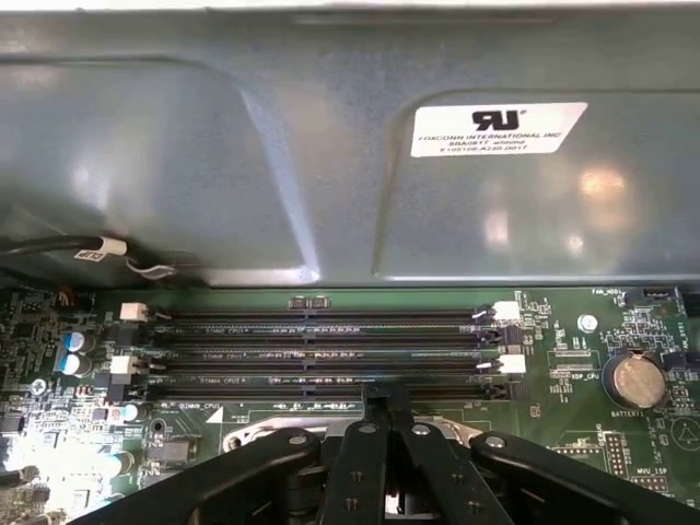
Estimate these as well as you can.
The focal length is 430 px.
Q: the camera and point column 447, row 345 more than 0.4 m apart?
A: Nope.
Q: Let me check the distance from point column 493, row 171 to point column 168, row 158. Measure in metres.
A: 0.07 m.
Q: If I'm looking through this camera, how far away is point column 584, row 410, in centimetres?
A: 17 cm.
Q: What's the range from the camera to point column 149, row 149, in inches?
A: 4 in.
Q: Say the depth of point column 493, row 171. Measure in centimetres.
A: 10 cm.
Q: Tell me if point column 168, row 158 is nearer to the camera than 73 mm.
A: Nope.
